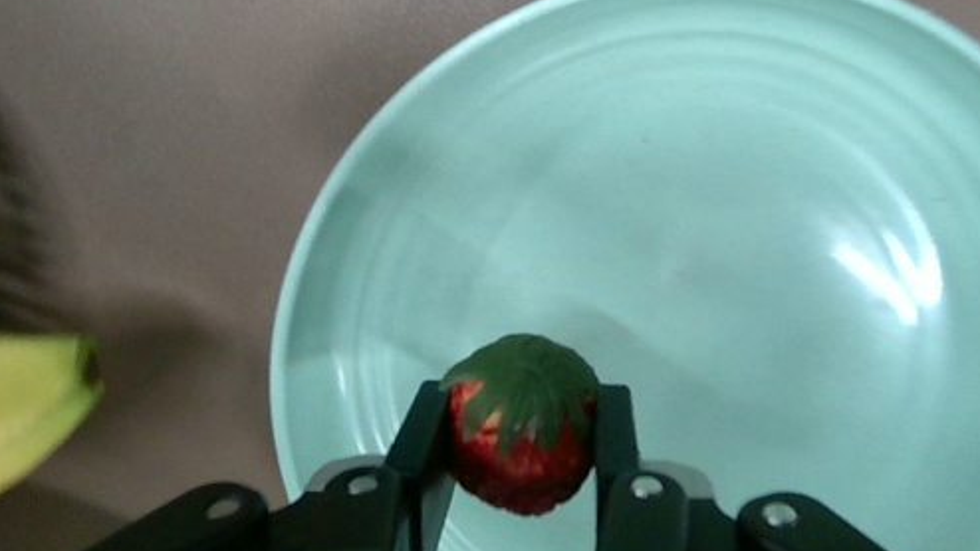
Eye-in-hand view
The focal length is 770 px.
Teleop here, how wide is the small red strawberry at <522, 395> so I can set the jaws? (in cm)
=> 2.7
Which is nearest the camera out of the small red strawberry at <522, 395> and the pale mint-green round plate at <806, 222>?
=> small red strawberry
